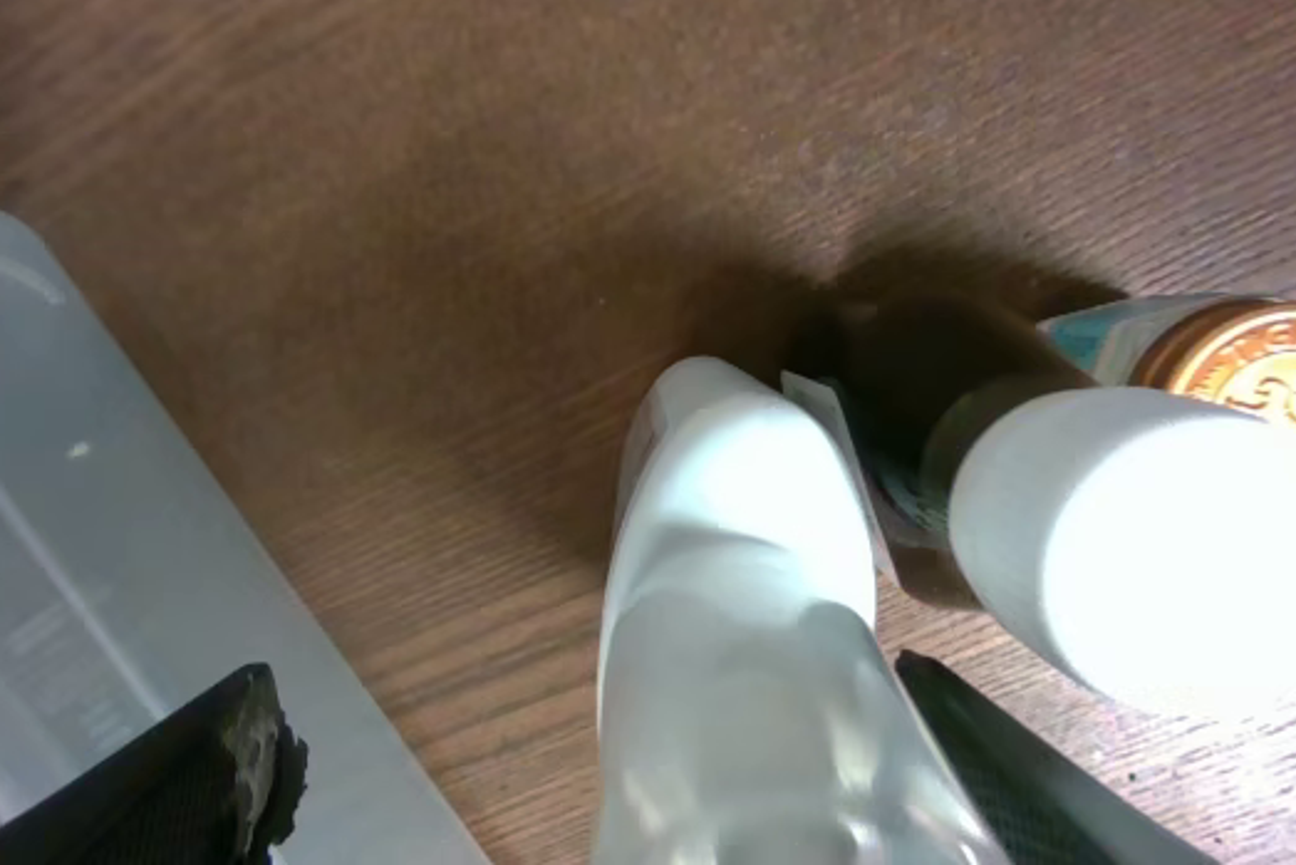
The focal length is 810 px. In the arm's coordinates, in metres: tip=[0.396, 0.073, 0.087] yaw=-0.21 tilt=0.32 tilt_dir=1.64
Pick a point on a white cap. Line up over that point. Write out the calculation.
White cap: pixel (1151, 539)
Spot straight below the gripper: (592, 514)
Error right in the picture ≈ 0.057 m
Error up in the picture ≈ 0.026 m, ignoring height (the point only appears below the landing spot because of the viewpoint)
Picture right, in the arm's axes = (cos(yaw), sin(yaw)) = (cos(-0.21), sin(-0.21)) = (0.978, -0.208)
Picture up, in the arm's axes = (-sin(yaw), cos(yaw)) = (0.208, 0.978)
Move = error right × picture right + error up × picture up = 0.057 × (0.978, -0.208) + 0.026 × (0.208, 0.978) = (0.061, 0.014) m
New position = tip + move = (0.396, 0.073) + (0.061, 0.014) = (0.457, 0.087) m
Length of the move = √(0.061² + 0.014²) = 0.063 m
Already lined up (within 0.02 m)? 0.063 ≥ 0.02, so no
